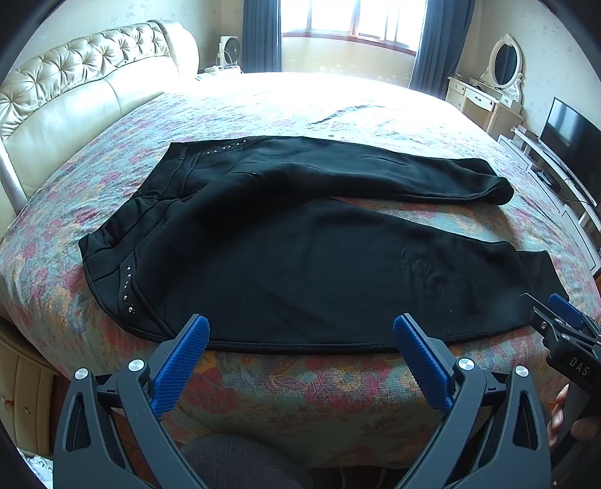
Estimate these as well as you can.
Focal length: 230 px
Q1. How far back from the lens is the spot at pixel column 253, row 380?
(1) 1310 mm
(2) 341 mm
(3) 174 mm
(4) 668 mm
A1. 3

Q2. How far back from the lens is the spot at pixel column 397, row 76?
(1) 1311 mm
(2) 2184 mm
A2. 2

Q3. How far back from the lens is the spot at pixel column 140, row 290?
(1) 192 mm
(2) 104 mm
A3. 1

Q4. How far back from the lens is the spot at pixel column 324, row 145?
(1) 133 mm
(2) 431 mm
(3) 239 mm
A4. 2

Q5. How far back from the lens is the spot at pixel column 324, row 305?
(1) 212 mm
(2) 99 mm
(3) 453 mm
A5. 1

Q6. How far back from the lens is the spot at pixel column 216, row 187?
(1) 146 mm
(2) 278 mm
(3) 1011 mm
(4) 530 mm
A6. 2

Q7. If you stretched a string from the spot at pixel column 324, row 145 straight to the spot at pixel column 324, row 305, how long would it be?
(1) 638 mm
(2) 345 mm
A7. 2

